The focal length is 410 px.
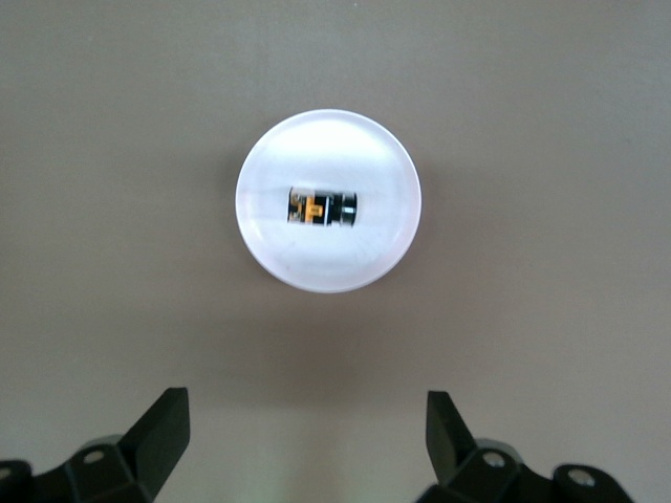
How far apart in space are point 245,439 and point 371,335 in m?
0.212

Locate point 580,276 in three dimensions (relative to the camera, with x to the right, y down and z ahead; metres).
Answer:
(0.275, 0.026, 0.458)

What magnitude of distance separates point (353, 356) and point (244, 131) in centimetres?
27.8

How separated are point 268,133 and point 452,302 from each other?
270mm

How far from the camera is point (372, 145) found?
399mm

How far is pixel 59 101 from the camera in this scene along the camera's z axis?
380 mm

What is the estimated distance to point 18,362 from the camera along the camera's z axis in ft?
1.521

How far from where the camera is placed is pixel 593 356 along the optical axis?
0.490 m

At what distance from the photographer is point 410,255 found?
443 mm

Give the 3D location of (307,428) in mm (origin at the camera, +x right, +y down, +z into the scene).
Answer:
(-38, 219, 507)

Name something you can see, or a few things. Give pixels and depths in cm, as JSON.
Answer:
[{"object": "white plate", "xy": [272, 252], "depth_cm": 43.2}, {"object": "orange switch", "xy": [320, 206], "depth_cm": 38.5}]

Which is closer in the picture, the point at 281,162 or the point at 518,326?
the point at 281,162

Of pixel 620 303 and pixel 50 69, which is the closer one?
pixel 50 69

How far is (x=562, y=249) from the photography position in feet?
1.467

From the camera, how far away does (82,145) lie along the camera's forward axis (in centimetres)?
39.4

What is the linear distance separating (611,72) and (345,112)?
26.4 cm

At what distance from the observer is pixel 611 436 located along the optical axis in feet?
1.732
